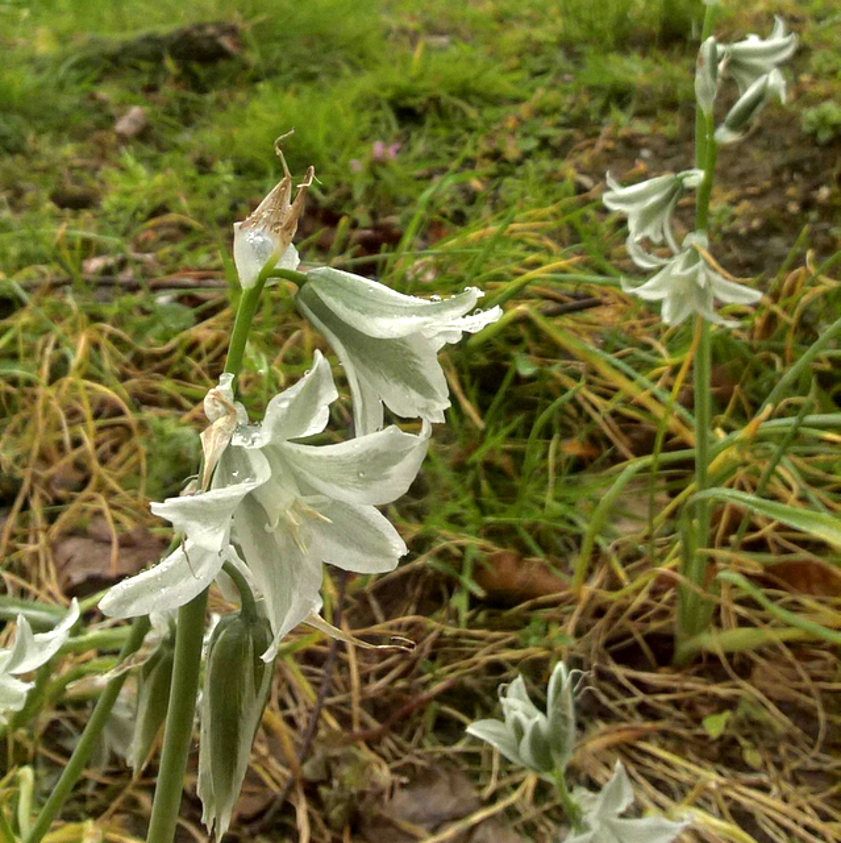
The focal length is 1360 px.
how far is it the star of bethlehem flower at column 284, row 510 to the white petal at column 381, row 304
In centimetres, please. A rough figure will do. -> Looks like 3 cm.
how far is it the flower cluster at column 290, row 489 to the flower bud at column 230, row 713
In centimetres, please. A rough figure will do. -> Looks like 3 cm.
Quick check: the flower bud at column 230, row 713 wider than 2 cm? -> No
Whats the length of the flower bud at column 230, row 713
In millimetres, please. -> 32 mm end to end.
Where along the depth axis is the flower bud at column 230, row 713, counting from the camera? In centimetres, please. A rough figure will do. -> I'd say 19 cm.
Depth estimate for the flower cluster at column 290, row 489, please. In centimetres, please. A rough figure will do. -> The camera is 18 cm from the flower cluster at column 290, row 489.
